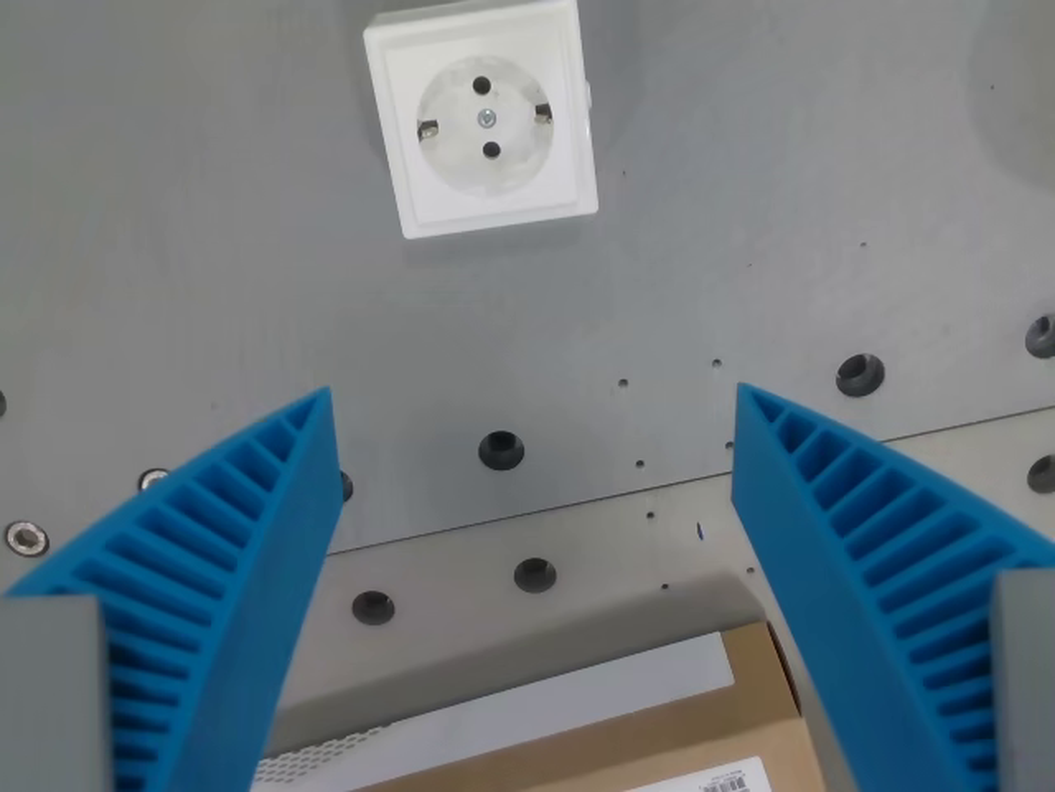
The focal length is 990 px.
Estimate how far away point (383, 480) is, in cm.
39.8
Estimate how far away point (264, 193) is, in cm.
34.7
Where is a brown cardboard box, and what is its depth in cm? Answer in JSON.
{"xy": [749, 718], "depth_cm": 38.3}
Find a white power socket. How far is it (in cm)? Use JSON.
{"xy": [482, 91], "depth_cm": 30.2}
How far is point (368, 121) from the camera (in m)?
0.337
